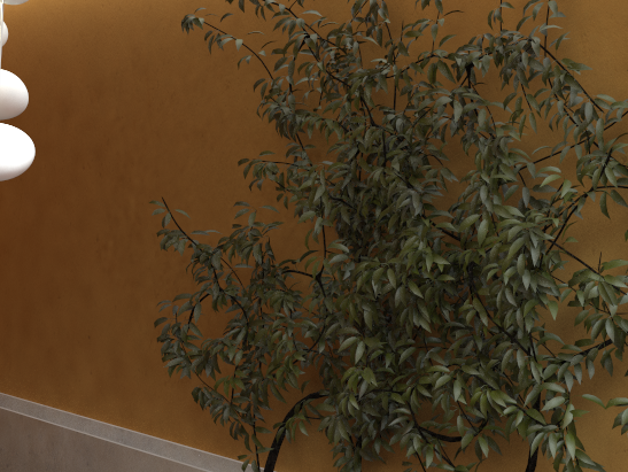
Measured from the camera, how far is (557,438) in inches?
125

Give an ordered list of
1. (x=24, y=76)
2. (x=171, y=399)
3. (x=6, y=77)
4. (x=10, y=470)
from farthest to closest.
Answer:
(x=24, y=76) → (x=10, y=470) → (x=171, y=399) → (x=6, y=77)

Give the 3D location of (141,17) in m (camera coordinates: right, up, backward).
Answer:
(-0.89, 1.13, -5.16)

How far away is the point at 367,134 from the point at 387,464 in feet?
4.27

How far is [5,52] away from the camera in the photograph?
6069 millimetres

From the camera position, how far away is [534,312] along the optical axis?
309 cm

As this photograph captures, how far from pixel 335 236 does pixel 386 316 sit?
1.63 feet

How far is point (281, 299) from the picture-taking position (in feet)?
12.7

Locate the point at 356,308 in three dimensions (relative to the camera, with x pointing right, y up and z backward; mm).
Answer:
(142, -244, -3491)

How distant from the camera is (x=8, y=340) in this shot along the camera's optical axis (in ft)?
19.5

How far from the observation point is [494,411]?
3.59 metres

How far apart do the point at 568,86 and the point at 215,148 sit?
6.50 feet

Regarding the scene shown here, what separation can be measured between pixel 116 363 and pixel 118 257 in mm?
544

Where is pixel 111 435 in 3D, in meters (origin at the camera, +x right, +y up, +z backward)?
(-1.04, -1.02, -5.21)

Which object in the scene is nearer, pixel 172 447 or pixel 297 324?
pixel 297 324

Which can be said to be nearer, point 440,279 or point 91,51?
point 440,279

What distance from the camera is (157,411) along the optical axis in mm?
4998

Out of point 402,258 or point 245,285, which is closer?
point 402,258

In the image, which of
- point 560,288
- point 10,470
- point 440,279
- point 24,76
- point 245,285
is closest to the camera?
point 440,279

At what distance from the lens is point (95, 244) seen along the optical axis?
5.38 meters

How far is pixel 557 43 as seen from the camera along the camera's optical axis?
3.23 metres

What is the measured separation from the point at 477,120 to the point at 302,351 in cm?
103

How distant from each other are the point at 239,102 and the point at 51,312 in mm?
1832
